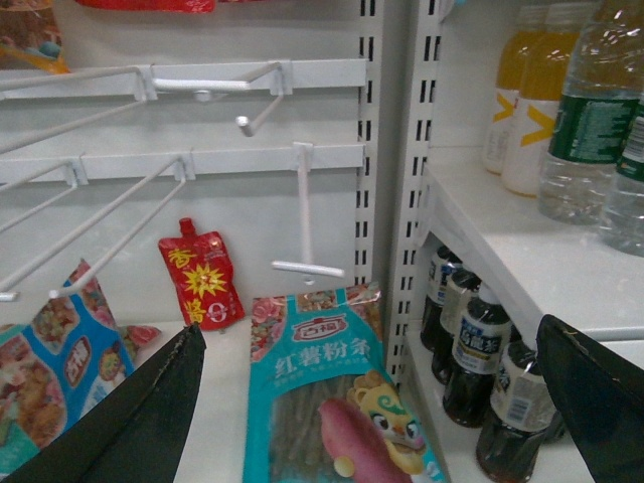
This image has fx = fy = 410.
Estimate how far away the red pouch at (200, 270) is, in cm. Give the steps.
Real span ≈ 17.7 cm
Endpoints: (182, 218), (221, 328)
Apparent span = √((221 - 182)² + (328 - 218)²) = 117 px
Depth = focal length · real span / apparent span = 410 · 17.7 / 117 = 62.0 cm
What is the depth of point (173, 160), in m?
0.477
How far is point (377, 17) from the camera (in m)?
0.466
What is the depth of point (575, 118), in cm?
34.3
